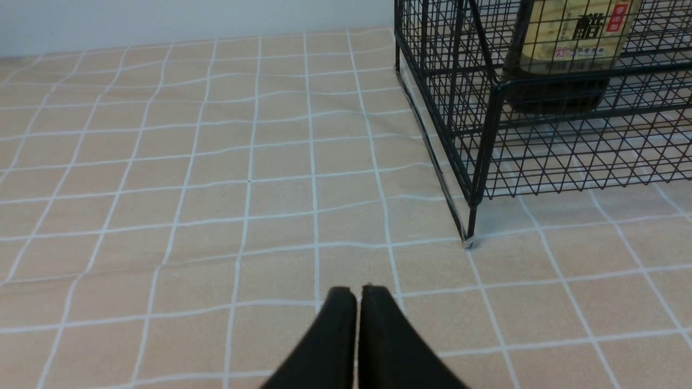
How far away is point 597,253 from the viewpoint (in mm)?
310

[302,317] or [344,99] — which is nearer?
[302,317]

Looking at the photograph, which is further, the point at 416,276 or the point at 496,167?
the point at 496,167

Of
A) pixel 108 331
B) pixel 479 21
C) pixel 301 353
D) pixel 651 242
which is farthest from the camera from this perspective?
pixel 651 242

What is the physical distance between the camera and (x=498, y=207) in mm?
342

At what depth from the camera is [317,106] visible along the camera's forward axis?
0.444m

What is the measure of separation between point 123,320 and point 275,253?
95 millimetres

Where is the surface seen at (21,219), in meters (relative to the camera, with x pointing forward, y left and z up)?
(0.346, 0.230, -0.013)

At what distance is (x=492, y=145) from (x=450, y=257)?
88 mm

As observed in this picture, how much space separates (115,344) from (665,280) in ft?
1.046

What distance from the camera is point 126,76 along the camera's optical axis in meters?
0.495

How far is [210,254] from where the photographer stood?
0.318 meters

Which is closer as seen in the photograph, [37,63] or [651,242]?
[651,242]

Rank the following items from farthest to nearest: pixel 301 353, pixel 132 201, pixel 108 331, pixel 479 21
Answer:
pixel 132 201 > pixel 108 331 > pixel 479 21 > pixel 301 353

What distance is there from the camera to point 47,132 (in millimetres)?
424

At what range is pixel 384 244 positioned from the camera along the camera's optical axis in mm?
320

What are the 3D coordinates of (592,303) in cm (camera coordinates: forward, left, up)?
(28.2, -14.0, -5.9)

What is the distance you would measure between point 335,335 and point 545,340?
21.3 centimetres

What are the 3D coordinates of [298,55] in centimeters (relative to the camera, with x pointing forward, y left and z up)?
(52.0, 5.3, 15.5)

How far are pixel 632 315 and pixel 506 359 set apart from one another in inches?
3.18

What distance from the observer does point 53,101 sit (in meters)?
0.462

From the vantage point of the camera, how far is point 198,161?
1.279 ft

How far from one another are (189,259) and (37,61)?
366mm
